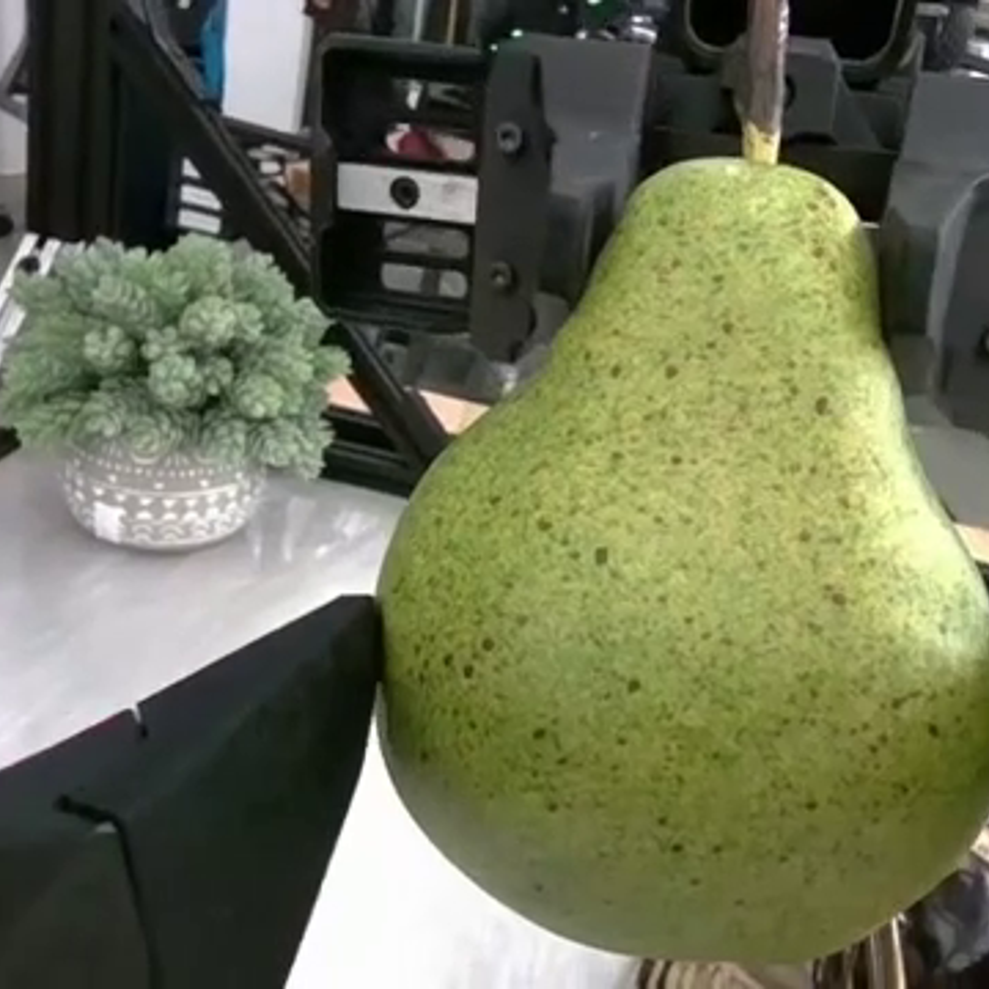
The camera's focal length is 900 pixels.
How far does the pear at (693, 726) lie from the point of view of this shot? Around 8.5 centimeters
